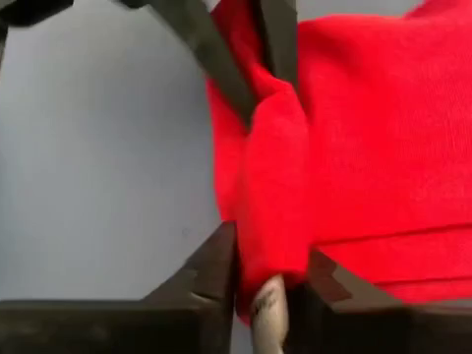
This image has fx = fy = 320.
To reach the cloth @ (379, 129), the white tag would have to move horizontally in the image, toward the right.
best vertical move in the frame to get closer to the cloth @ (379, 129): up
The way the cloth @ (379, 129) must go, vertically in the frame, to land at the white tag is down.
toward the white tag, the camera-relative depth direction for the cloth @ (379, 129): closer
